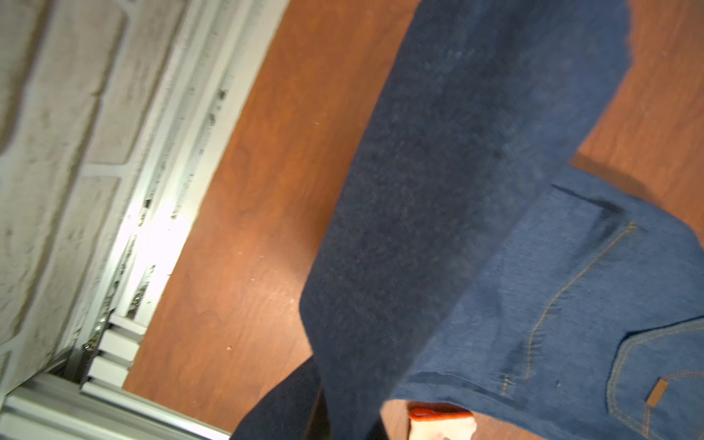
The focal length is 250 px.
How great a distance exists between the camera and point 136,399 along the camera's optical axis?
255 millimetres

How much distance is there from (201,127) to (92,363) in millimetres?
249

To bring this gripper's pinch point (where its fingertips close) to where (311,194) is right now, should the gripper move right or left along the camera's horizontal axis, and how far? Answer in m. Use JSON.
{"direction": "left", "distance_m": 0.029}

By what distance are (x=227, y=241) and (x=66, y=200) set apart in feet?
0.396

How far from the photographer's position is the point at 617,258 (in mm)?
233

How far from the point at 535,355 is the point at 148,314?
38.2cm

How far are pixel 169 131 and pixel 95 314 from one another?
20.7 cm

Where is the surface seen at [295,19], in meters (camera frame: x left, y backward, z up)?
(0.040, -0.195, 0.154)

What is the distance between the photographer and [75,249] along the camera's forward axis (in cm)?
22.1

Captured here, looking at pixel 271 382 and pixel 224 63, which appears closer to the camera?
pixel 224 63

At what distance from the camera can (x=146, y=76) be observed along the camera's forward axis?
0.690 feet

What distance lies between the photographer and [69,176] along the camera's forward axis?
185mm

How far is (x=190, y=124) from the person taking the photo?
224 millimetres

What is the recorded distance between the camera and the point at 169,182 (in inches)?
9.03

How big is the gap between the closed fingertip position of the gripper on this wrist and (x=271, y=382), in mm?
191

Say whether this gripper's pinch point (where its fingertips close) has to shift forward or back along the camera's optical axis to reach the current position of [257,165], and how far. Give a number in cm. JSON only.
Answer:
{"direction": "forward", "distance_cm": 11.7}

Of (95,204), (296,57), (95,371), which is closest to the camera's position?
(296,57)

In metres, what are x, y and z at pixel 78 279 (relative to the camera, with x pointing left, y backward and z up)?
(0.261, -0.241, -0.047)

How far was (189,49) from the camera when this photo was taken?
0.236 meters

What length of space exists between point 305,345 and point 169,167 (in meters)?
0.218

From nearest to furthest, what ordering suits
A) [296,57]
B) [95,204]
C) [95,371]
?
[296,57] < [95,204] < [95,371]

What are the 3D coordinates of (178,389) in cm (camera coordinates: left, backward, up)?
(16.3, -24.0, -14.7)

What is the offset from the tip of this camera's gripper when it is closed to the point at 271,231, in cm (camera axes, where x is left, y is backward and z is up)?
(6.5, -12.6, 4.8)

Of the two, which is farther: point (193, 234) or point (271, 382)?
point (271, 382)

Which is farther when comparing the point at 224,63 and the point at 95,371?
the point at 95,371

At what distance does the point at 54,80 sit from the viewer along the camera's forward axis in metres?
0.150

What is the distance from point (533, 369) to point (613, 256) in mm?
126
